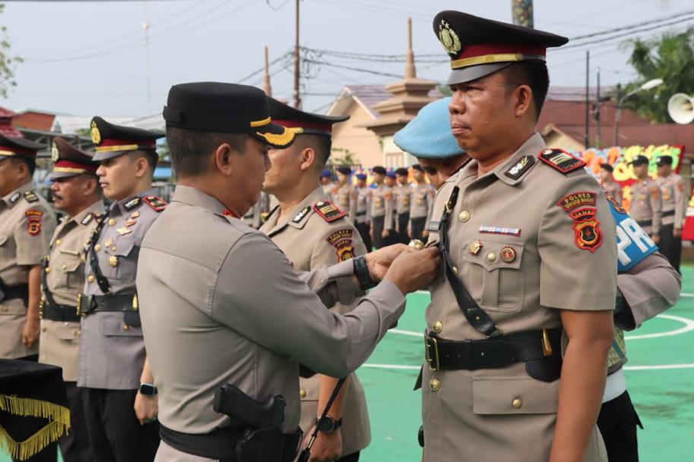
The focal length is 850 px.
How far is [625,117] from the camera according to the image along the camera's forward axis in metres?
46.6

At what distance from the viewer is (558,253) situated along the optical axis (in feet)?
7.00

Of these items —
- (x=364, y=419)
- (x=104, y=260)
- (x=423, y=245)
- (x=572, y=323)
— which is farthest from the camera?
(x=104, y=260)

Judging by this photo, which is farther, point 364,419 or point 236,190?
point 364,419

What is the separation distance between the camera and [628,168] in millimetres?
17294

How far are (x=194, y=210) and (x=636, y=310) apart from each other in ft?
4.37

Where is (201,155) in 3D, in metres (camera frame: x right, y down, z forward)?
(-0.40, -0.21, 2.32)

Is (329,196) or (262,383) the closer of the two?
(262,383)

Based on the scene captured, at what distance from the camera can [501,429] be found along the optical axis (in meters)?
2.25

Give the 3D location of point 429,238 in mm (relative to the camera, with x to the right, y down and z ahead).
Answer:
(248, 24, 2581)

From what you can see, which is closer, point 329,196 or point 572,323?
point 572,323

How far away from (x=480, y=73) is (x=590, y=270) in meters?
0.61

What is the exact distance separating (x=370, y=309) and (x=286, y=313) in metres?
0.30

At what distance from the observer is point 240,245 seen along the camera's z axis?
7.02ft

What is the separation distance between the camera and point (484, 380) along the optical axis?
2246 millimetres

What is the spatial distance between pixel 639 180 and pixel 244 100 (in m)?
12.6

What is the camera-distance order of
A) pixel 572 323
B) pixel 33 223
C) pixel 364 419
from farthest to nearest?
pixel 33 223 → pixel 364 419 → pixel 572 323

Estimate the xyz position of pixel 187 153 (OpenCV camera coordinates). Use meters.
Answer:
(-0.44, -0.21, 2.33)

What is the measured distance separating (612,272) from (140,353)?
8.58 ft

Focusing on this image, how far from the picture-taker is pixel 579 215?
6.99 ft

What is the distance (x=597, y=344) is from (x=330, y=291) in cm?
94

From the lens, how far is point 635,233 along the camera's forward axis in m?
2.78

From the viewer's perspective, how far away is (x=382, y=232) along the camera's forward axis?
70.3 feet
